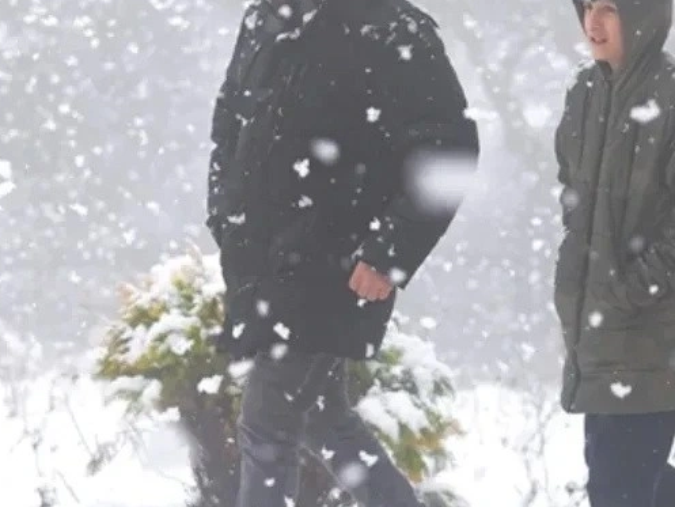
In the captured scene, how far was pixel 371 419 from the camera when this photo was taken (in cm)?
1247

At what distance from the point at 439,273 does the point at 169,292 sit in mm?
40537

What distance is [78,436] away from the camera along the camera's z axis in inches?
797

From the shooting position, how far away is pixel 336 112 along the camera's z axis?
31.2ft

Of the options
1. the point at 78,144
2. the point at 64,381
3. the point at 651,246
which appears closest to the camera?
the point at 651,246

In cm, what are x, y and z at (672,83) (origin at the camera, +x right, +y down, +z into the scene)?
(89, -45, 886)

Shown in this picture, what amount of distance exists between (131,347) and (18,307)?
4179 cm

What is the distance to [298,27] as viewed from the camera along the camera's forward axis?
9.65 meters

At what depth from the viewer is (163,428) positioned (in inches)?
551

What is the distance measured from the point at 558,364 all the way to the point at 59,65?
47.4 feet

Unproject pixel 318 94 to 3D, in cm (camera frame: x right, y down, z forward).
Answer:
(-5, -45, 950)

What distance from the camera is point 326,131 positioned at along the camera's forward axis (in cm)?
948

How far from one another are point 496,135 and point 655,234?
167ft

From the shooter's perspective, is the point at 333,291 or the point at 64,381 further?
the point at 64,381

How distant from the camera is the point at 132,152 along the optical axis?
55.9 m

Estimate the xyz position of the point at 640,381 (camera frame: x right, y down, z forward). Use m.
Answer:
(0.79, 0.33, 8.78)

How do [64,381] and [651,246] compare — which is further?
[64,381]

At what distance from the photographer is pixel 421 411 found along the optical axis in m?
12.7

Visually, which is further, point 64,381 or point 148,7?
point 148,7

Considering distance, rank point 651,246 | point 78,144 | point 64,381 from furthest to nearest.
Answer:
point 78,144, point 64,381, point 651,246

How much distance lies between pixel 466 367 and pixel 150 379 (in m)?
37.9

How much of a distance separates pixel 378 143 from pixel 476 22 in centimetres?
4441

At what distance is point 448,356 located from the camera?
51.7m
